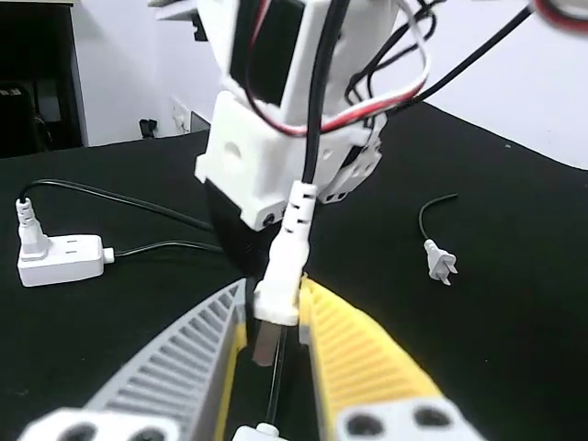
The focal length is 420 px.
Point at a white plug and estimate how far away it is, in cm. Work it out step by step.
Pixel: (442, 262)
Opposite edges: (429, 275), (446, 251)
Size in pixels = √((446 - 429)² + (275 - 251)²) = 29 px
Real size ≈ 2.5 cm
Depth = focal length · real size / size in pixels = 420 · 2.5 / 29 = 36.2 cm
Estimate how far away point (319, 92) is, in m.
0.124
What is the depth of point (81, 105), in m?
1.430
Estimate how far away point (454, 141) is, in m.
0.604
